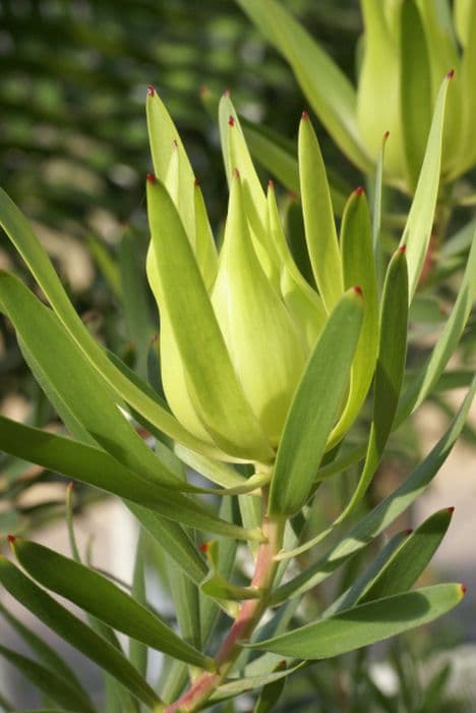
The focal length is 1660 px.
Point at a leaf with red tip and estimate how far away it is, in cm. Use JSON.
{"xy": [198, 335], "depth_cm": 36.4}
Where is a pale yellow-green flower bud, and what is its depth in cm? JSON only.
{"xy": [227, 302], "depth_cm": 38.0}
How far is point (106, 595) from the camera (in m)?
0.39
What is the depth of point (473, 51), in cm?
51.1
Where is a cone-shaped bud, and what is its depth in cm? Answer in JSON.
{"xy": [256, 324], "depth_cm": 37.7}
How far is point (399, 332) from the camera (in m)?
0.37
